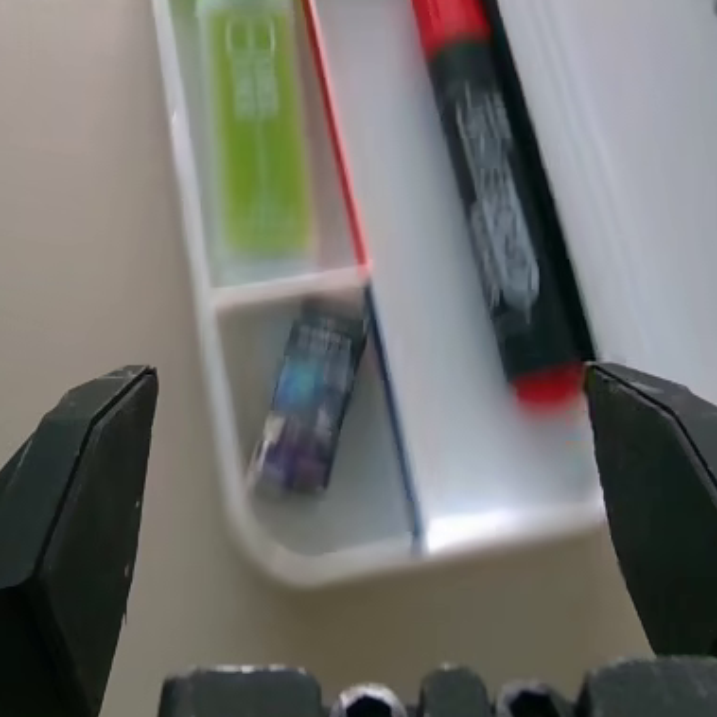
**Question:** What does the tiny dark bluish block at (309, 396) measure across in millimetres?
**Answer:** 17 mm.

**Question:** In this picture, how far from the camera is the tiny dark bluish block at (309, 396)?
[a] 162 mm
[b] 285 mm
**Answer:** a

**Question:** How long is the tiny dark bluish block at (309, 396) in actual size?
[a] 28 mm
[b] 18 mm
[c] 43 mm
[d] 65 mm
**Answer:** c

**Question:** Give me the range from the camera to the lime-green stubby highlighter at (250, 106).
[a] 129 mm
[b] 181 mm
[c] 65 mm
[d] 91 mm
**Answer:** b

